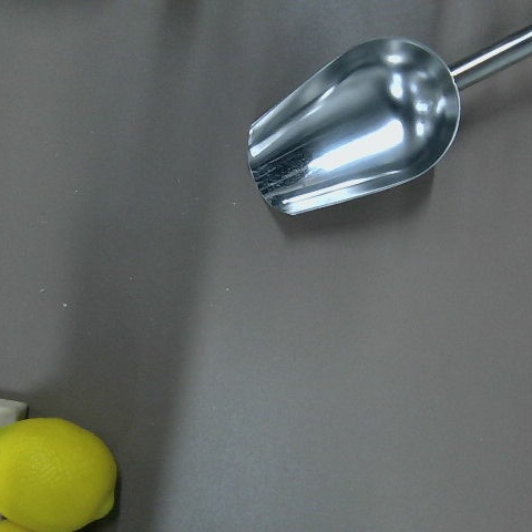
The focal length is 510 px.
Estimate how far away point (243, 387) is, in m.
0.375
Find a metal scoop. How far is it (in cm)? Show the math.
Location: (360, 122)
Edges: (381, 38), (451, 145)
Size in pixels = √((451 − 381)² + (145 − 38)²) = 128 px
True size ≈ 8.5 cm
Depth = focal length × true size ÷ size in pixels = 510 × 8.5 ÷ 128 = 33.9 cm
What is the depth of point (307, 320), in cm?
37.6
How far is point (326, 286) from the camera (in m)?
0.376
